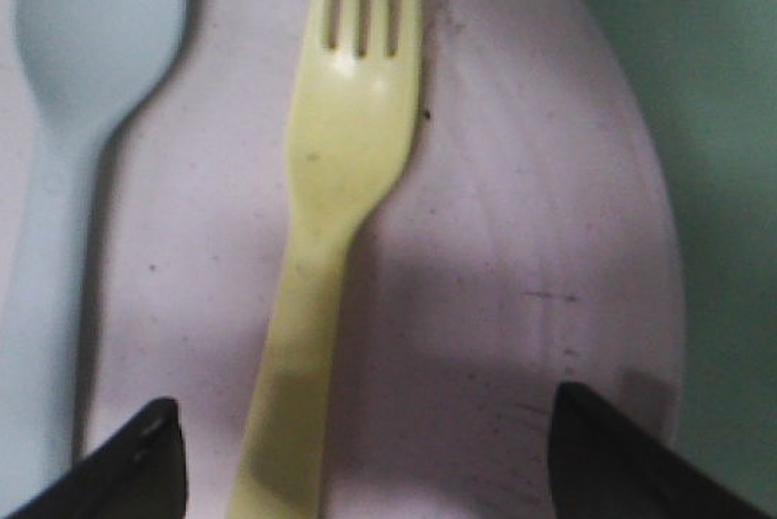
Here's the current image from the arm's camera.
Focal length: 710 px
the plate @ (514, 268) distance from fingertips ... 4.8 cm
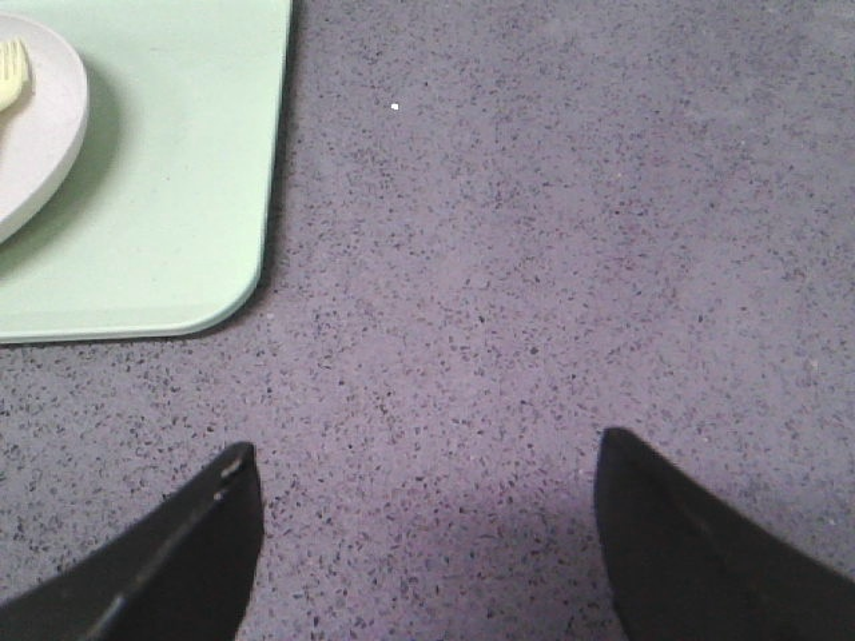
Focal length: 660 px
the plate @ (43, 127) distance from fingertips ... 35.0 cm
